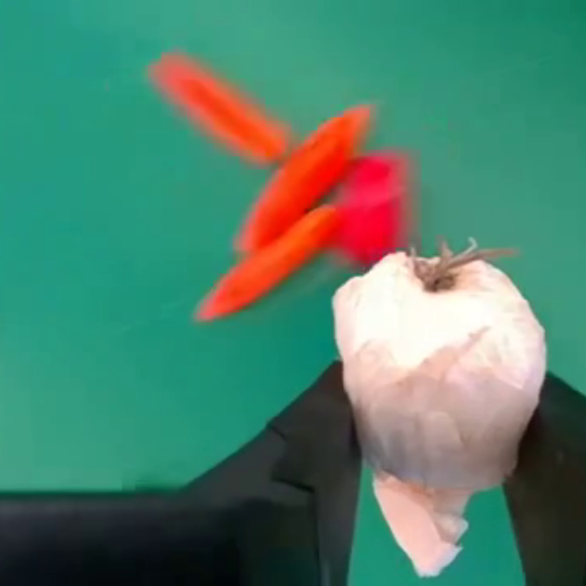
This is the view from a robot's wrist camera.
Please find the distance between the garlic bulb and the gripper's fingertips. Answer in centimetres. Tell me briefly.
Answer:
approx 3cm
